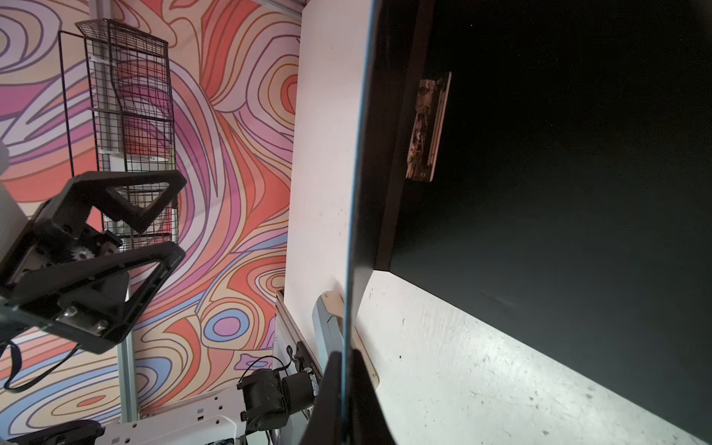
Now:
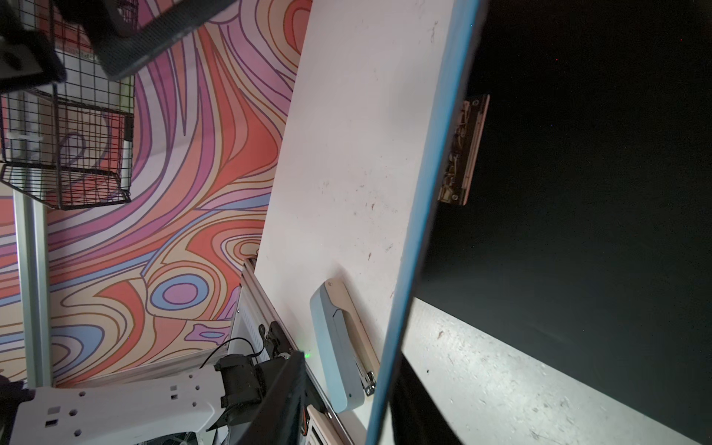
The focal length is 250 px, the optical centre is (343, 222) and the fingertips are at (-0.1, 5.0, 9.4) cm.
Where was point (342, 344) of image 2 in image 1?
[334, 343]
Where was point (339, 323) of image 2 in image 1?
[333, 327]
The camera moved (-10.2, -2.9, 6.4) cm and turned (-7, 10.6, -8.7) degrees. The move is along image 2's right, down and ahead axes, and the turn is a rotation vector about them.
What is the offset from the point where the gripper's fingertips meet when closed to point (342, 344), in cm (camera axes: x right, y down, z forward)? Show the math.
In image 1: (334, 343)
Lens distortion: small
Corrected for the turn = (334, 343) rotated by (7, -10.6, 8.7) degrees = (273, 304)
Parallax in x = 273 - 342 = -69 px
Pixels from centre = 273 - 343 = -70 px
Depth = (focal length × move right - pixels from centre × move ahead) / parallax = (250 × (-10.2) - (-70) × 6.4) / (-69) = (-2550 - (-448)) / (-69) = -2102 / (-69) = 30.5 cm
Right of the camera ≈ -0.1 cm
Down from the camera ≈ 13.9 cm
From the fingertips = (right, down, depth) - fingertips = (-0.1, 13.9, 30.5) - (-0.1, 5.0, 9.4) = (0.0, 8.9, 21.1) cm
Between the fingers? no
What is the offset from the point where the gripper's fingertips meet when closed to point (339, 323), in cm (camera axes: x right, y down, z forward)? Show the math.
In image 1: (333, 327)
Lens distortion: small
Corrected for the turn = (333, 327) rotated by (7, -10.6, 8.7) degrees = (274, 289)
Parallax in x = 274 - 339 = -65 px
Pixels from centre = 274 - 343 = -69 px
Depth = (focal length × move right - pixels from centre × move ahead) / parallax = (250 × (-10.2) - (-69) × 6.4) / (-65) = (-2550 - (-441.6)) / (-65) = -2108.4 / (-65) = 32.4 cm
Right of the camera ≈ -0.5 cm
Down from the camera ≈ 12.3 cm
From the fingertips = (right, down, depth) - fingertips = (-0.5, 12.3, 32.4) - (-0.1, 5.0, 9.4) = (-0.4, 7.3, 23.0) cm
Between the fingers? no
